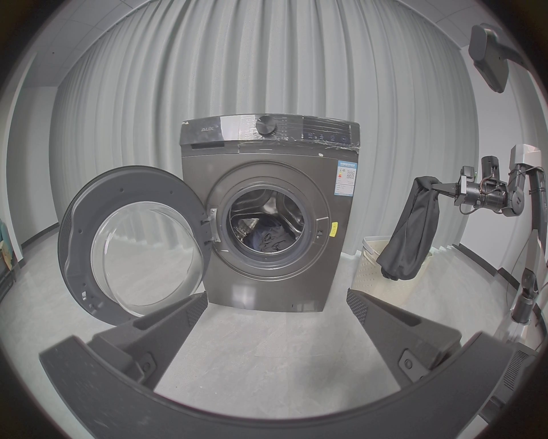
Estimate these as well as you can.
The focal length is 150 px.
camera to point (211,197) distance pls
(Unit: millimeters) 492 mm
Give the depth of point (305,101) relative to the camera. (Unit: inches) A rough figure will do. 31 in
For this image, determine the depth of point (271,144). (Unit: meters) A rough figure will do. 0.41 m
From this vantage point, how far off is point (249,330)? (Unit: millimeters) 578 mm
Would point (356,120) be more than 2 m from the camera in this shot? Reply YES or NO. NO
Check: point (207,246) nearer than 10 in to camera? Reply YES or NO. NO
